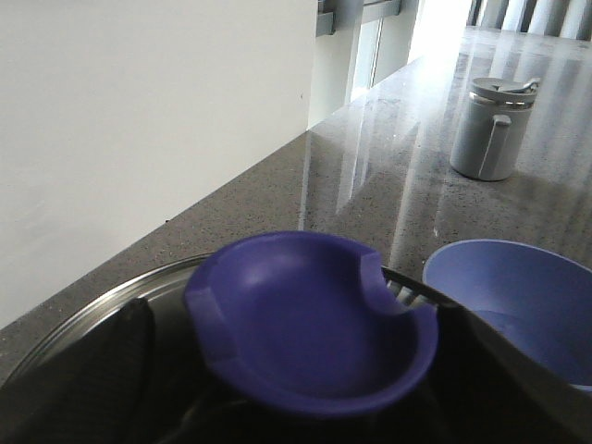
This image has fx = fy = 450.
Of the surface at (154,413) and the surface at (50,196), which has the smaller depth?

surface at (154,413)

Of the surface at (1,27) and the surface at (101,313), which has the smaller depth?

surface at (101,313)

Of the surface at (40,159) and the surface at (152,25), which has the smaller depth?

surface at (40,159)

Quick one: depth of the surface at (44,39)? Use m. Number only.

0.300

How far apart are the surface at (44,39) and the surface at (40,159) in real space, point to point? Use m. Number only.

0.081

